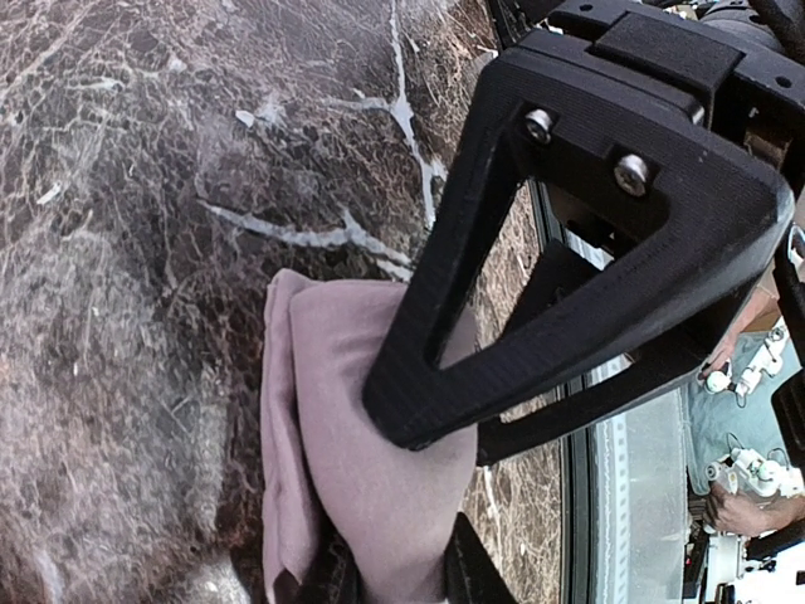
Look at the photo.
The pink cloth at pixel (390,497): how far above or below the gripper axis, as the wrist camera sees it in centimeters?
Roughly 2.5 centimetres up.
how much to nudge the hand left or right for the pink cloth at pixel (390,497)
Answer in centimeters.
Just about 0.3 centimetres to the left.
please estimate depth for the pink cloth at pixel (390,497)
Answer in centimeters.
Roughly 7.3 centimetres.
